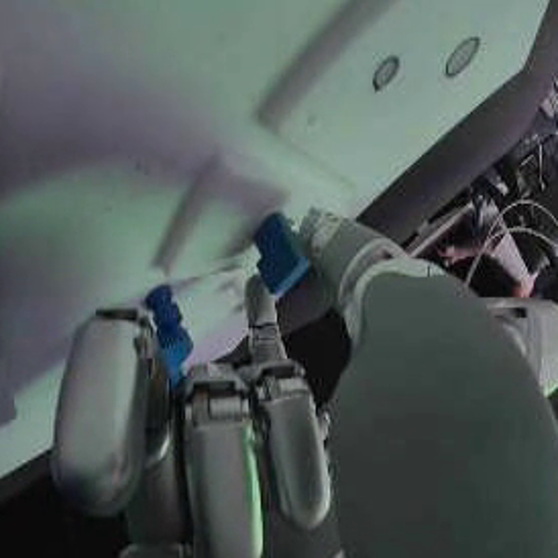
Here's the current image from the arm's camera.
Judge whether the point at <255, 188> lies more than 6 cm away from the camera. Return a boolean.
true
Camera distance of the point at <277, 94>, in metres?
Its depth is about 0.084 m.
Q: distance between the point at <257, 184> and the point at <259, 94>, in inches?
About 1.3 in, straight-line.
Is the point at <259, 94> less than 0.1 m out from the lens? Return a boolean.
true
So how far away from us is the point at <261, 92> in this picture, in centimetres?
About 8.2 cm from the camera.
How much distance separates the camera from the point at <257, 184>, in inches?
Maybe 4.4 in.
